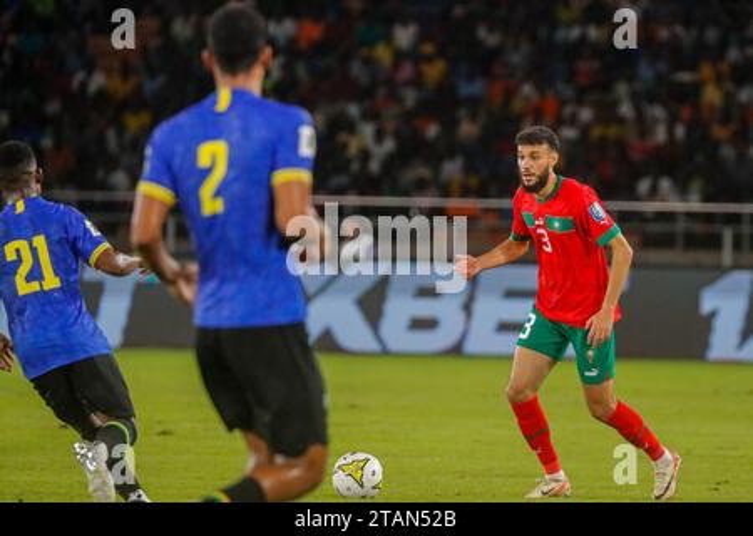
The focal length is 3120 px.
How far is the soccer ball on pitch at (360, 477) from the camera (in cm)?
1832.8
